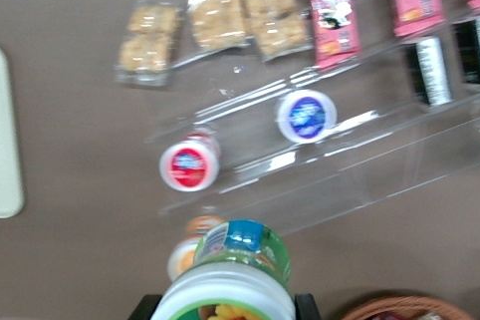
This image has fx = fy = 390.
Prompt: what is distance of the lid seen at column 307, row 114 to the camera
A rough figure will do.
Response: Approximately 16 inches.

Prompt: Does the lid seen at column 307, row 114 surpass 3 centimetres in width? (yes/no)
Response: yes

